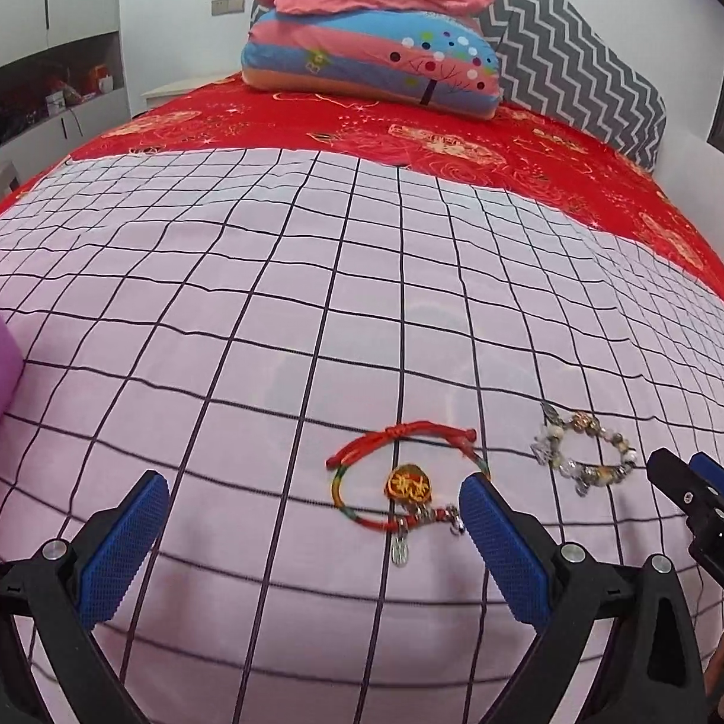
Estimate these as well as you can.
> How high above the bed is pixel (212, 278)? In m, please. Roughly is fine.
0.00 m
